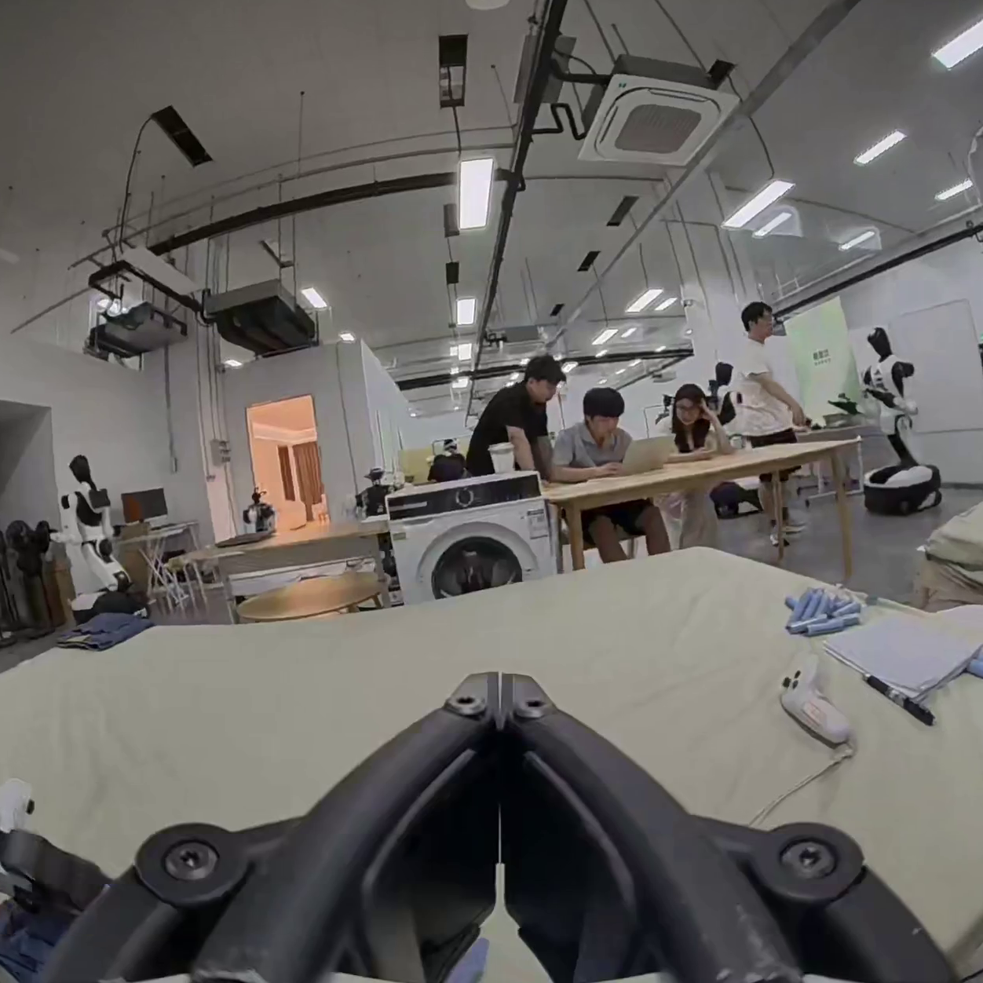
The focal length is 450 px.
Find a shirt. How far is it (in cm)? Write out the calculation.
Location: (509, 408)
Edge pixels: (467, 451), (536, 404)
Span in pixels = sqrt((536 - 467)^2 + (451 - 404)^2) = 83 px
True span: about 46.9 cm
Depth = focal length * true span / span in pixels = 450 * 46.9 / 83 = 254.3 cm
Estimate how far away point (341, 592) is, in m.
1.968
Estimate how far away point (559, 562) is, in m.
1.746
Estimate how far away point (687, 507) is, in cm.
245.0
